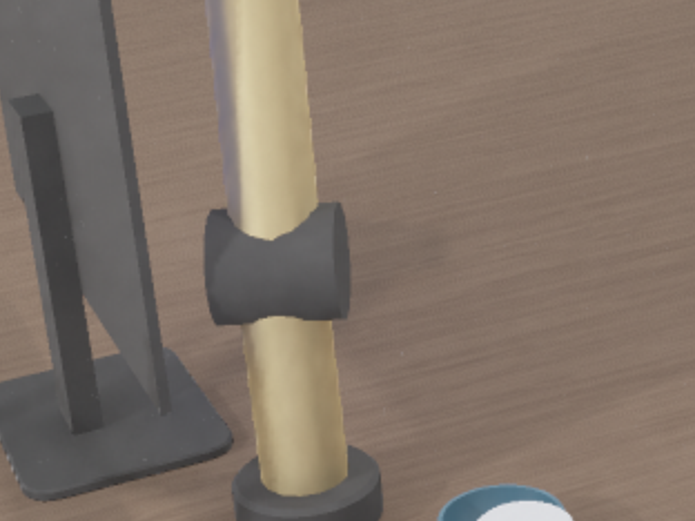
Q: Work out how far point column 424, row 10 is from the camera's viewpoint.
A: That's 269 cm.
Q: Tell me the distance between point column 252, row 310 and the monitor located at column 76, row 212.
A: I'd say 22 cm.
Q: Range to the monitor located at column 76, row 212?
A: The depth is 147 cm.
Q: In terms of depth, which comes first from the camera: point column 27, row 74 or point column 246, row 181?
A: Looks like point column 246, row 181.
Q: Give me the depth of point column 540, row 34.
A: About 252 cm from the camera.
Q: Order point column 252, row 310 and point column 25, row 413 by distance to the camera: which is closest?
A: That would be point column 252, row 310.
